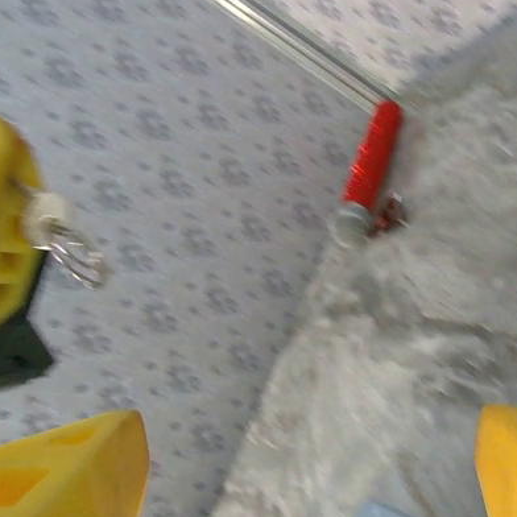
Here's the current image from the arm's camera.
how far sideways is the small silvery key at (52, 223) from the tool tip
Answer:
It's 8 centimeters to the left.
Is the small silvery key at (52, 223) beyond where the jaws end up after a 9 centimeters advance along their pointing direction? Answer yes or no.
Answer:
no
